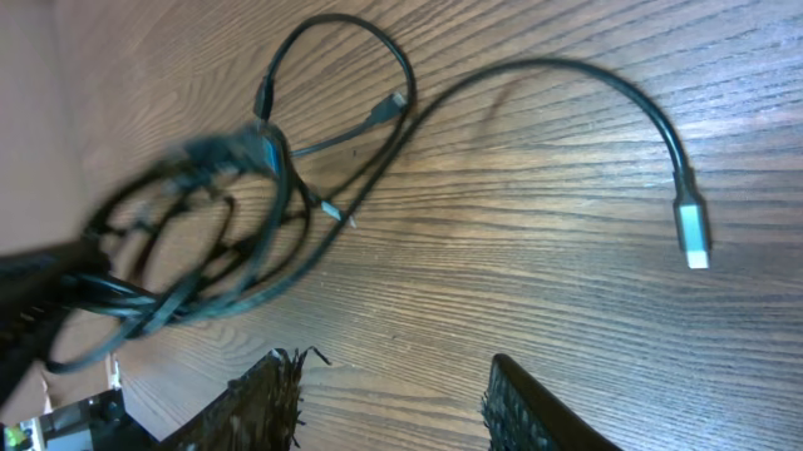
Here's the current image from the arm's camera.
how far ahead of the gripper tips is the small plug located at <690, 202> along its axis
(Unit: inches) 3.6 in
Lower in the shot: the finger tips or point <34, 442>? point <34, 442>
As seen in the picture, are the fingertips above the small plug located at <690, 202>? no
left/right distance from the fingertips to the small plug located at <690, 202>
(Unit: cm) right by 12.6 cm
